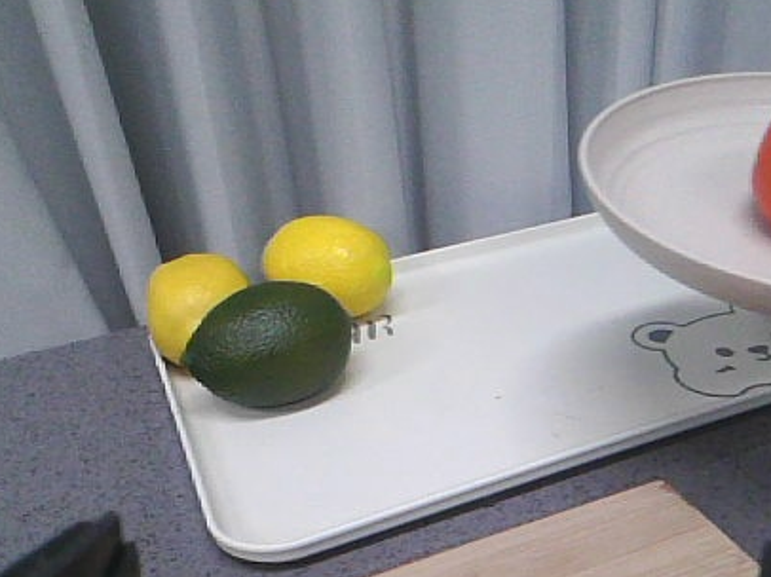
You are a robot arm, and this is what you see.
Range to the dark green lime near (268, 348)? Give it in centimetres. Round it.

46 centimetres.

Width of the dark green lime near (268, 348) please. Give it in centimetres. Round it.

8 centimetres.

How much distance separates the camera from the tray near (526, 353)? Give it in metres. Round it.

0.53 metres.

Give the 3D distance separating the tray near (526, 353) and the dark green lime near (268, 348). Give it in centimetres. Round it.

15 centimetres.

